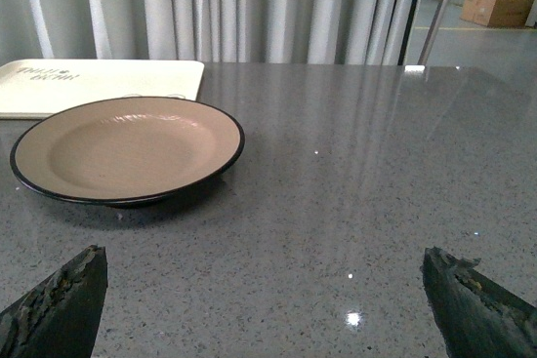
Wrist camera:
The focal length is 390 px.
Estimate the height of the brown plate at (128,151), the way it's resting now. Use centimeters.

It stands 4.8 cm high.

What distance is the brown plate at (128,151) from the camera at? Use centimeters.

It's roughly 42.0 cm from the lens.

